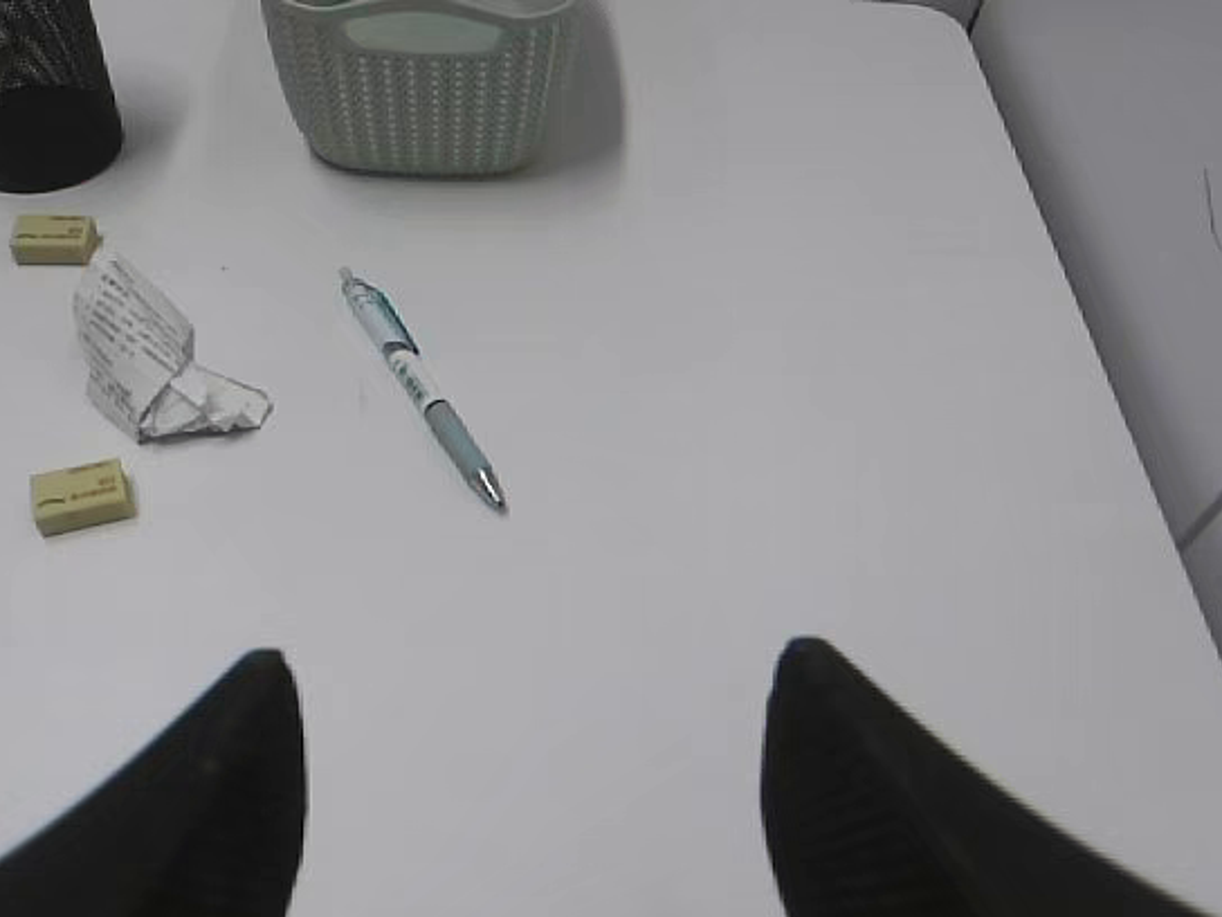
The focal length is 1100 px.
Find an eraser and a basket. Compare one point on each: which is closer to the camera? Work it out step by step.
Eraser: at (86, 495), depth ≈ 40.0 cm
Basket: at (416, 88), depth ≈ 49.2 cm
Compare the depths: 40.0 < 49.2
Answer: eraser
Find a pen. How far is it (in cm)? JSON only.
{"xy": [371, 304], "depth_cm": 47.9}
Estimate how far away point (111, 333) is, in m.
0.42
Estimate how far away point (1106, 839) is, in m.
0.36
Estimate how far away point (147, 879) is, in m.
0.08
